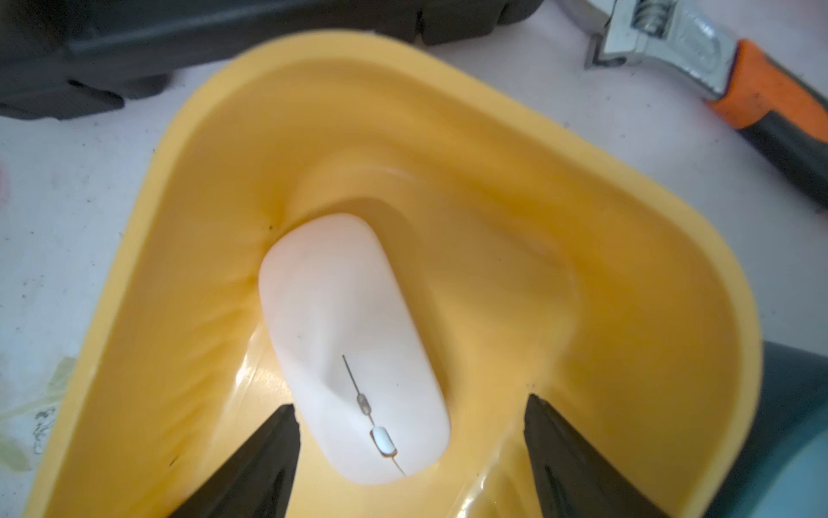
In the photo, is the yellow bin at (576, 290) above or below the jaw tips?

In the photo, the yellow bin at (576, 290) is above the jaw tips.

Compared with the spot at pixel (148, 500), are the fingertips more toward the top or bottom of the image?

The fingertips are nearer the top of the image than the spot at pixel (148, 500).

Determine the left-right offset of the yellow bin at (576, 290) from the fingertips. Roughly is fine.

For the yellow bin at (576, 290): 0.07 m to the right.

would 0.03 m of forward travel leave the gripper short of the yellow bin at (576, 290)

Yes

